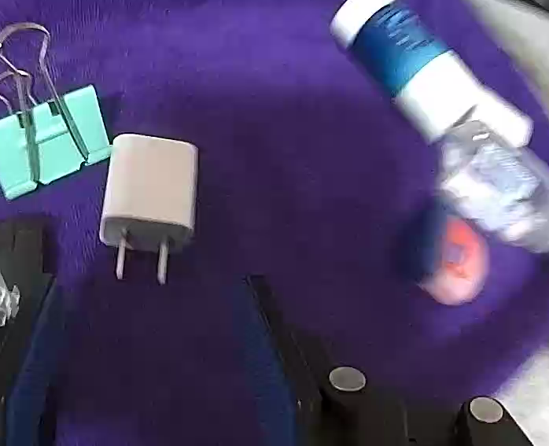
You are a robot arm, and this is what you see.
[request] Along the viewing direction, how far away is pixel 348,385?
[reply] approx. 8.3 centimetres
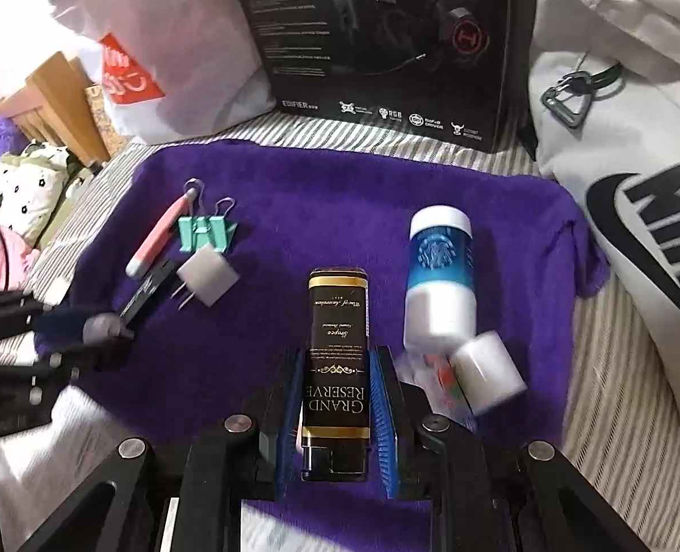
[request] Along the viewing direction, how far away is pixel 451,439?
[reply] approx. 7.0 centimetres
